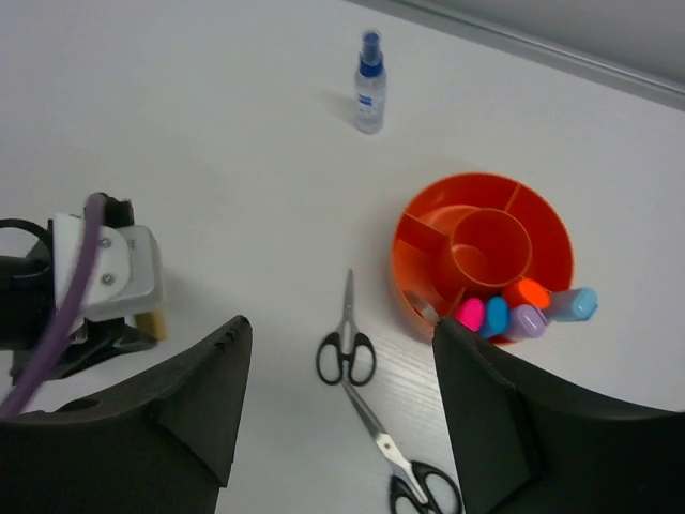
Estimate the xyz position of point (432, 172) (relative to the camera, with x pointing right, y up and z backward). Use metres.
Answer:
(0.094, 0.096, -0.464)

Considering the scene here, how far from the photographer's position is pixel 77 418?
63mm

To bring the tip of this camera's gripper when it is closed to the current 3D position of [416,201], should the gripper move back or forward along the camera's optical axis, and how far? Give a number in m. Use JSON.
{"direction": "forward", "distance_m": 0.213}

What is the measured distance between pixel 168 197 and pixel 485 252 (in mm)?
342

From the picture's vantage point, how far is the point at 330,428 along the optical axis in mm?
399

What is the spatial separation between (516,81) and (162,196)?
1.404 feet

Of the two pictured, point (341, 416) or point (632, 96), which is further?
point (632, 96)

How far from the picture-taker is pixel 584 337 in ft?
1.356

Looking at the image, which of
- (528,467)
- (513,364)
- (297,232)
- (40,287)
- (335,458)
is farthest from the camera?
(297,232)

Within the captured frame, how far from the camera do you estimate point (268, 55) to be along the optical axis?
0.511 metres

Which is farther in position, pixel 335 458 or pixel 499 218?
pixel 335 458

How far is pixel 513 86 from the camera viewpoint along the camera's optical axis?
48.9cm

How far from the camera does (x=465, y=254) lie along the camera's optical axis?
1.336 ft

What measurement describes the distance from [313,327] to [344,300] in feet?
0.135

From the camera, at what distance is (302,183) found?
1.525ft

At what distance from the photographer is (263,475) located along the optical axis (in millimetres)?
390

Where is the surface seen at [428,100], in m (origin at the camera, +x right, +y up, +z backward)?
(0.094, 0.186, -0.487)

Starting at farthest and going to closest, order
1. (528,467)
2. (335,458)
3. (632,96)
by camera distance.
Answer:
1. (632,96)
2. (335,458)
3. (528,467)

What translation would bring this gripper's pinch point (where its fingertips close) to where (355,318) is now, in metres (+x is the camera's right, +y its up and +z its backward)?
(0.010, -0.036, -0.276)

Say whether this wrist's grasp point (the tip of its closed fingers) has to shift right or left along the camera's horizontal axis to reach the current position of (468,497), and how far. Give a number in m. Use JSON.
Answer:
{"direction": "right", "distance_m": 0.033}

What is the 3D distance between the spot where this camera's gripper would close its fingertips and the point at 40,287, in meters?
0.194

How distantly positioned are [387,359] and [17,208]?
0.442 m

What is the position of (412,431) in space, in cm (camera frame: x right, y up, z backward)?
(6.1, -16.2, -39.6)

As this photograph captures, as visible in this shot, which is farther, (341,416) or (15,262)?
(341,416)

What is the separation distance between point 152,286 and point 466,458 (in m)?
0.173

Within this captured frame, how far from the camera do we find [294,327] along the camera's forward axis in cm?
42.5

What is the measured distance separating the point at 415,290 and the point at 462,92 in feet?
0.816
